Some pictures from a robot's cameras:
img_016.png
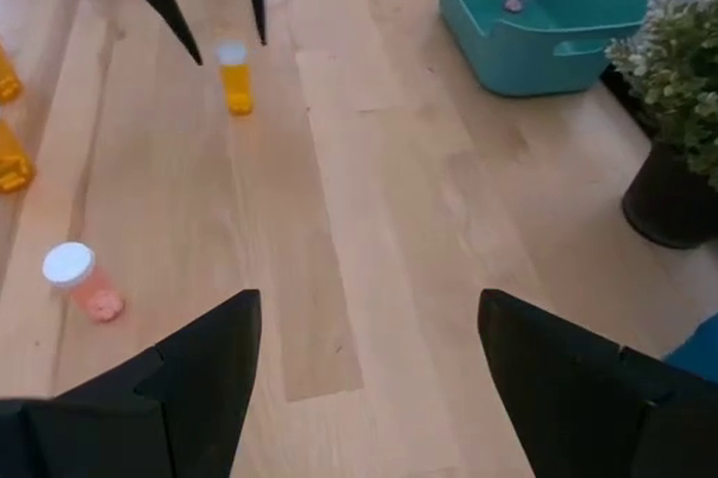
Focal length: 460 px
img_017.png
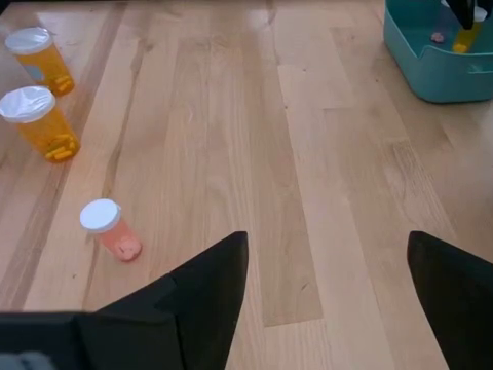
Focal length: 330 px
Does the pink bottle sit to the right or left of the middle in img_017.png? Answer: left
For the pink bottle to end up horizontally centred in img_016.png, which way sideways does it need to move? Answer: right
